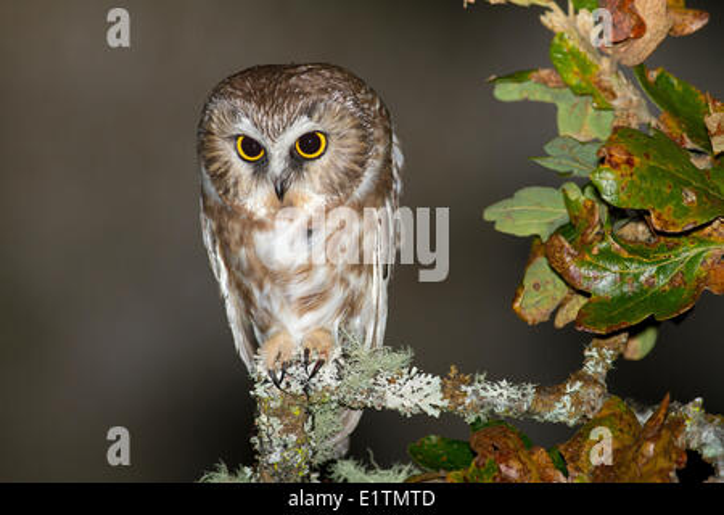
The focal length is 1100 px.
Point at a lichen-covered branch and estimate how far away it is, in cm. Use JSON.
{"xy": [404, 393], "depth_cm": 50.8}
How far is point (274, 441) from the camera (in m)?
0.516
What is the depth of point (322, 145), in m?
0.608
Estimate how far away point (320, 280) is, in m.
0.642
